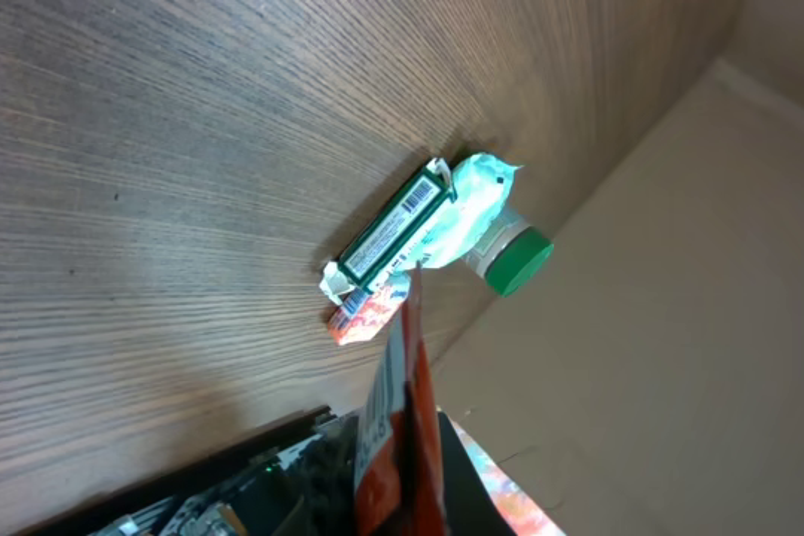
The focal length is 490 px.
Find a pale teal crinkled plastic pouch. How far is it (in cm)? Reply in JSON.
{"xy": [483, 176], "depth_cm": 35.8}
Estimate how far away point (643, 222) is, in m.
0.81
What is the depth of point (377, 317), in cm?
42.3
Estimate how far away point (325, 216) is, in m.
0.29
